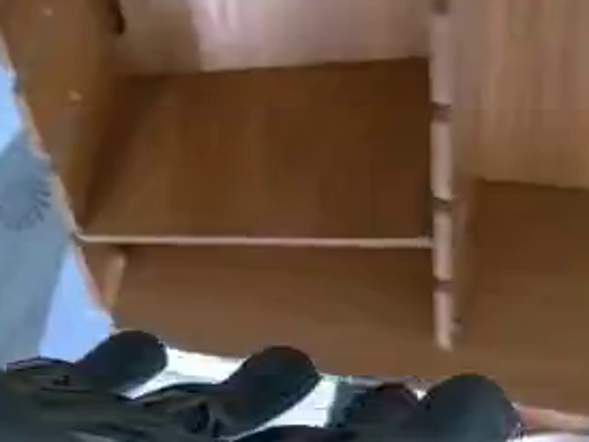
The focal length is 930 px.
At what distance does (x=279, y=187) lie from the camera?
232 mm

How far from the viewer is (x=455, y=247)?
0.707ft

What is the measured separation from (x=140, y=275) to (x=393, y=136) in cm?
8.8

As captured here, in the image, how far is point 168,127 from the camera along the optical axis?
252 mm

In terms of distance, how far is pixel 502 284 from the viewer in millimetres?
243

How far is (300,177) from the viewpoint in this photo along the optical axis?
0.759 feet

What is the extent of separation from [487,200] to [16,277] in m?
1.183

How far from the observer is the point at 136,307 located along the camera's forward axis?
0.875 feet

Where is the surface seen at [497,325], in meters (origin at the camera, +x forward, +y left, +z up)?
(0.239, -0.051, -0.026)

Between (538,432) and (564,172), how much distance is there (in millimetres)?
694

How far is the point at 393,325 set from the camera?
246 millimetres

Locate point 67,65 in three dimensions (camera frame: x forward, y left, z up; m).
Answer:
(0.235, 0.059, 0.040)

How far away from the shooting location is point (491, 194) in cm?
25.4

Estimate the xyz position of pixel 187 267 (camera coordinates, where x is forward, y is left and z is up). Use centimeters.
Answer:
(26.7, 3.1, -1.3)

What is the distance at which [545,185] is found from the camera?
0.252 m
